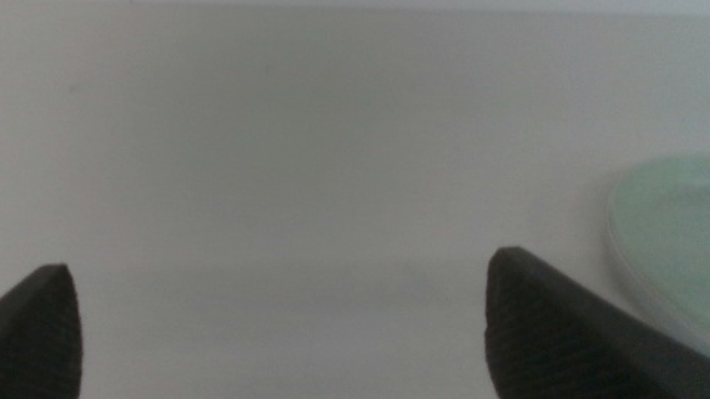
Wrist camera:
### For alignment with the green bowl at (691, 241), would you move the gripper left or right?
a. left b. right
b. right

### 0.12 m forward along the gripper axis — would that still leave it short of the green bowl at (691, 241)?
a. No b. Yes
b. Yes

